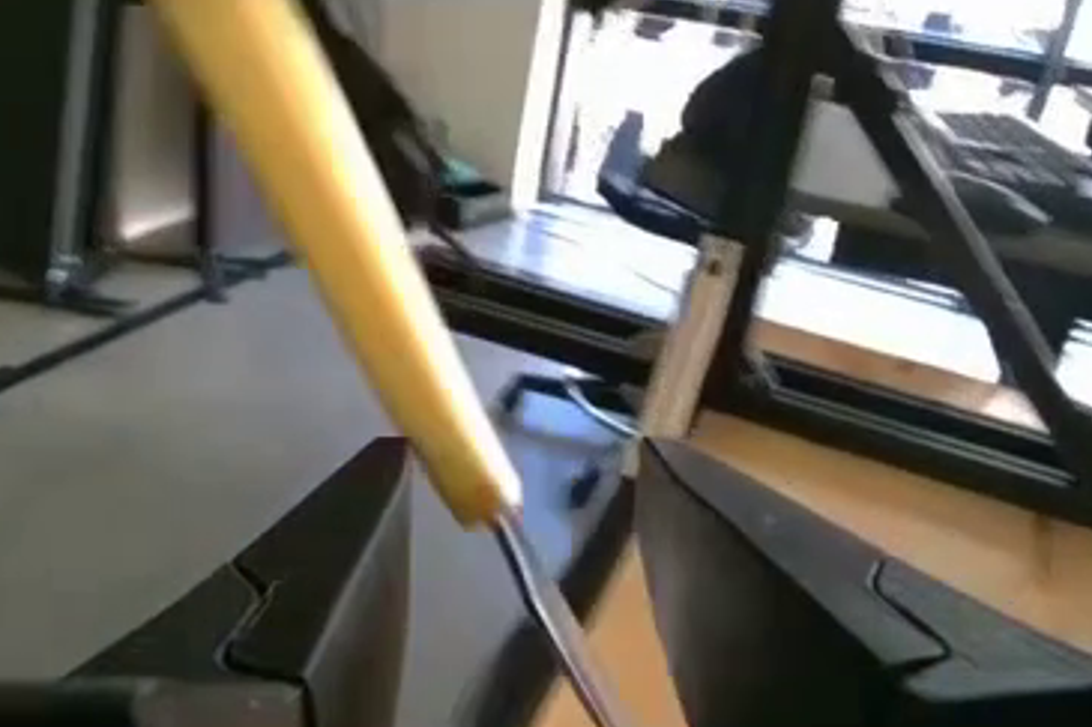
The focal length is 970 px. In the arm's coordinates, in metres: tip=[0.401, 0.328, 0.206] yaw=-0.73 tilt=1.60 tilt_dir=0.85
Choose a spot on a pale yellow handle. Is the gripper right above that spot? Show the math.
Pale yellow handle: pixel (324, 216)
Spot straight below the gripper: (540, 469)
Error right in the picture ≈ -0.026 m
Error up in the picture ≈ 0.002 m
Picture right, in the arm's axes = (cos(yaw), sin(yaw)) = (cos(-0.73), sin(-0.73)) = (0.745, -0.667)
Picture up, in the arm's axes = (-sin(yaw), cos(yaw)) = (0.667, 0.745)
Move = error right × picture right + error up × picture up = -0.026 × (0.745, -0.667) + 0.002 × (0.667, 0.745) = (-0.018, 0.019) m
Goal = tip + move = (0.401, 0.328) + (-0.018, 0.019) = (0.383, 0.347) m
Distance to move = √((-0.018)² + 0.019²) = 0.026 m
Lined up (within 0.02 m)? 0.026 ≥ 0.02, so no
